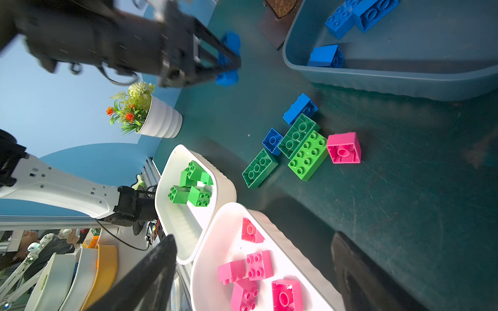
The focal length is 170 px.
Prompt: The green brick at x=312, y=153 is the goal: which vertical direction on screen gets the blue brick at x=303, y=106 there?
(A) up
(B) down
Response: (B)

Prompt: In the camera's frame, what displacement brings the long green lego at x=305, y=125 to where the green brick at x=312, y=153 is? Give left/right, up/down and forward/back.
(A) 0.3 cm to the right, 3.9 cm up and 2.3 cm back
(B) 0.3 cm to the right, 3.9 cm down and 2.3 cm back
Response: (B)

